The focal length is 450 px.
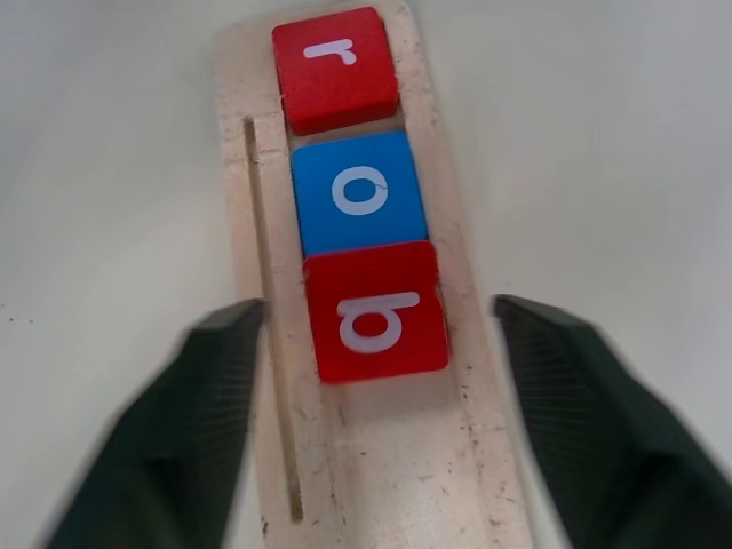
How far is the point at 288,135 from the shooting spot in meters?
0.135

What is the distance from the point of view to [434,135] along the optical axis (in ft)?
0.431

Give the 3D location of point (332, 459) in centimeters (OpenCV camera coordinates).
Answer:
(-0.7, 4.7, 11.4)

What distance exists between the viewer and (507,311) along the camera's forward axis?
0.323 ft

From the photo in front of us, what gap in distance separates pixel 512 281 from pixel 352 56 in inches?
3.10

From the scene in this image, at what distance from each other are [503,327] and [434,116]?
2.67 inches

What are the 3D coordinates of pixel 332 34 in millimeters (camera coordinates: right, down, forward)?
(-8, -71, 133)

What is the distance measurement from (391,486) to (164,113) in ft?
0.421

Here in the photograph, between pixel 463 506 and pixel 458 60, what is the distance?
126 millimetres

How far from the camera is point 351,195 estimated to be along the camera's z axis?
120 mm

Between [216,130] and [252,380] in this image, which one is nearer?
[252,380]

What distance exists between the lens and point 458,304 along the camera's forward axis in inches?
4.71

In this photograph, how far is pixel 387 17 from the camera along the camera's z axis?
13.9cm

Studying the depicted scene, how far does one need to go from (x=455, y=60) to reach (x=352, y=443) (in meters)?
0.116

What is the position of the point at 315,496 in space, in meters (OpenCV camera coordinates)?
(-0.011, 0.055, 0.112)

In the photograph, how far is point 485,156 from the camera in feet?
0.430

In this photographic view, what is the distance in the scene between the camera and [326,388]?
0.117m

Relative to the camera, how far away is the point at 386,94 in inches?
5.05

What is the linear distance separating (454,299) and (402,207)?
0.091ft

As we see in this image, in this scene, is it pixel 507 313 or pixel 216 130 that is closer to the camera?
pixel 507 313
